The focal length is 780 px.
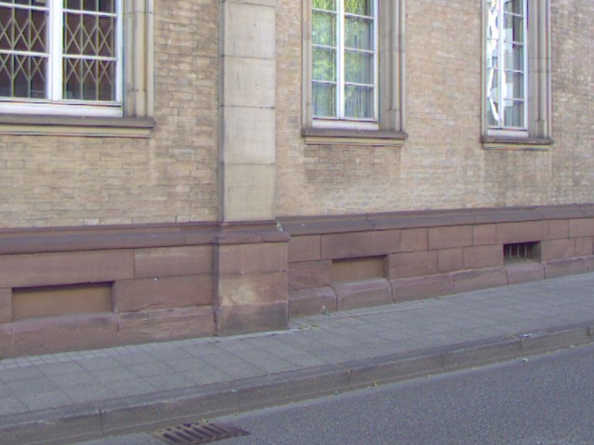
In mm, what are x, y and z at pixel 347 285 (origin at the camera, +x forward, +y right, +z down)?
(8262, 510, 622)

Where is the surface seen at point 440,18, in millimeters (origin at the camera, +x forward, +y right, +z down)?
(9261, 1685, -2313)

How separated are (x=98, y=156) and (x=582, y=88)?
781 centimetres

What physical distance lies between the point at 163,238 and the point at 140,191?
1.42 feet

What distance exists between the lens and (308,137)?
26.0 feet

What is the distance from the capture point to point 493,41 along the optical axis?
10.4 meters

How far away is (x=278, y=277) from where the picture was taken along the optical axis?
24.6ft

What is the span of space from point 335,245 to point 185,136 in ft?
7.15

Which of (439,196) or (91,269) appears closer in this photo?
(91,269)

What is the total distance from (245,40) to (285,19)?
34.9 inches

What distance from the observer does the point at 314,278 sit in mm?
8004

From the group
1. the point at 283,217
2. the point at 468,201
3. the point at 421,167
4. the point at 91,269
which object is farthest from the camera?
the point at 468,201

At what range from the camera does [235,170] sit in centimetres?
695

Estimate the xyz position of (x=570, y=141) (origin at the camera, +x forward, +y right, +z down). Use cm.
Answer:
(1138, 382, -112)

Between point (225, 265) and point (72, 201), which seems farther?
point (225, 265)

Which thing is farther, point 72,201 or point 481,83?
point 481,83

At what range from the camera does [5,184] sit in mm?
5906

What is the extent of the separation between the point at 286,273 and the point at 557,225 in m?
4.96

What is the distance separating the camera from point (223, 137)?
688cm

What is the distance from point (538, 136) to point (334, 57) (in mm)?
3634

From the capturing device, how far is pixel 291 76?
7779 millimetres

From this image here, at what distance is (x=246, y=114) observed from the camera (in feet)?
22.8

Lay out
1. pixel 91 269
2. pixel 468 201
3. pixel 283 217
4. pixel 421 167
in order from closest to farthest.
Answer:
pixel 91 269 < pixel 283 217 < pixel 421 167 < pixel 468 201
